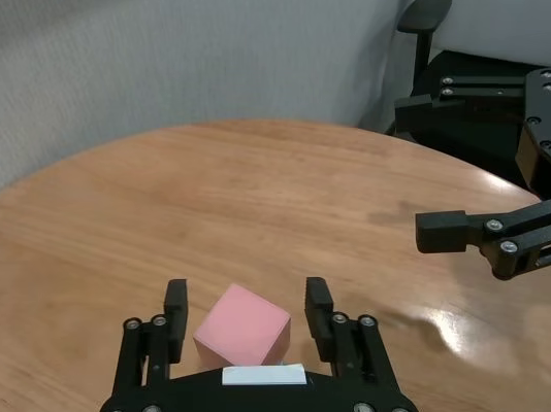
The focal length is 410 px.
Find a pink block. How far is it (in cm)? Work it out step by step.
Location: (241, 333)
Edge pixels: (199, 328), (290, 322)
Size in the image = sqrt((290 - 199)^2 + (328 - 322)^2) = 91 px
Physical size ≈ 3.8 cm
Depth = focal length * physical size / size in the image = 410 * 3.8 / 91 = 17.1 cm
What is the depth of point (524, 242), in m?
0.143
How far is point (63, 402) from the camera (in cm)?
23.9
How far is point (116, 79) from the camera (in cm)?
46.0
